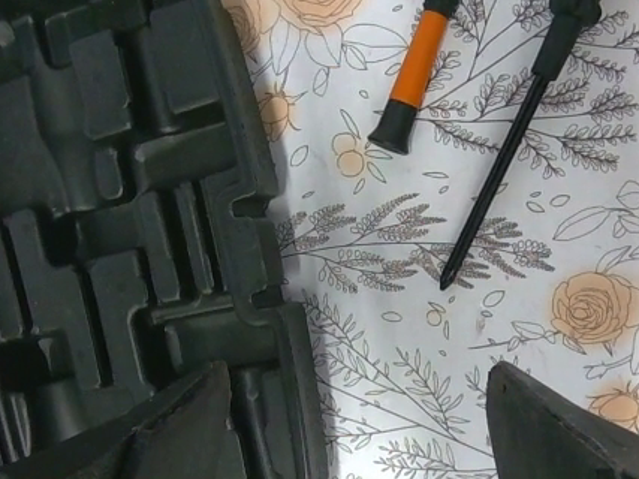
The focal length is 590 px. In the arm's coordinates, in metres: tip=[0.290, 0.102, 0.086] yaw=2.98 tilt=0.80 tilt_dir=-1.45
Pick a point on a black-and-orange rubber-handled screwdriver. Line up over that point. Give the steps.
Black-and-orange rubber-handled screwdriver: pixel (401, 124)
Where the gripper would land: (415, 329)
Gap right in the image ≈ -0.003 m
Gap up in the image ≈ 0.074 m
Image right, in the arm's axes = (cos(yaw), sin(yaw)) = (cos(2.98), sin(2.98)) = (-0.987, 0.161)
Image up, in the arm's axes = (-sin(yaw), cos(yaw)) = (-0.161, -0.987)
Move = gap right · image right + gap up · image up = -0.003 · (-0.987, 0.161) + 0.074 · (-0.161, -0.987) = (-0.009, -0.074) m
Goal = tip + move = (0.290, 0.102) + (-0.009, -0.074) = (0.281, 0.028) m
Length of the move = √((-0.009)² + (-0.074)²) = 0.075 m
Lined up to begin with (within 0.02 m)? 0.075 ≥ 0.02, so no
